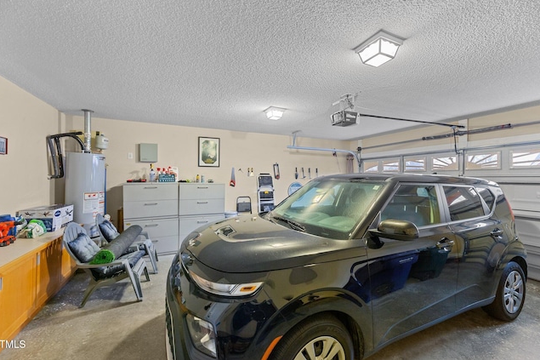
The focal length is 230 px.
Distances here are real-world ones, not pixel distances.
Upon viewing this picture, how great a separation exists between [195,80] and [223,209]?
2733 millimetres

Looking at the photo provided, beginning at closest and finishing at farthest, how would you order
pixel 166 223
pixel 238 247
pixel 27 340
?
pixel 238 247
pixel 27 340
pixel 166 223

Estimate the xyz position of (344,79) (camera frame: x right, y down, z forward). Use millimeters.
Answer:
(873, -1172, 2714)

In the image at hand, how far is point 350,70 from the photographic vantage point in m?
2.47

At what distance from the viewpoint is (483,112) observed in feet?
13.1

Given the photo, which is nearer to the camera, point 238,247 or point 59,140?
point 238,247

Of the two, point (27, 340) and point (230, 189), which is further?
point (230, 189)

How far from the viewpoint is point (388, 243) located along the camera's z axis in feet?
5.08

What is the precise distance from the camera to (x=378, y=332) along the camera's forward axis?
1472 millimetres

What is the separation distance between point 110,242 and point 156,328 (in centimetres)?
157

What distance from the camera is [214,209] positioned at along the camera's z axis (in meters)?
4.74

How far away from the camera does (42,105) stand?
3408 millimetres

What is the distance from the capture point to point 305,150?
21.2 ft

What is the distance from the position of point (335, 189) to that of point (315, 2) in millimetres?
1398

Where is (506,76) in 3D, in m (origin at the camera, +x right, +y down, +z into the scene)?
(2.65, -1.16, 2.61)

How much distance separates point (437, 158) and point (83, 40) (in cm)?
598

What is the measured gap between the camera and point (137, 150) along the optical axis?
184 inches

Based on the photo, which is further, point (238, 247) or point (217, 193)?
point (217, 193)

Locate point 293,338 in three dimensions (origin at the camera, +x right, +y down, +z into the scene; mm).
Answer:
(123, 818, 1209)

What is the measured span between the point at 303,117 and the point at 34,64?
358cm

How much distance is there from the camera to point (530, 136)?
140 inches

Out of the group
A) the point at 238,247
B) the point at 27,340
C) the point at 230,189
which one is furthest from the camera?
the point at 230,189

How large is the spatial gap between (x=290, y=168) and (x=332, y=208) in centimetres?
439
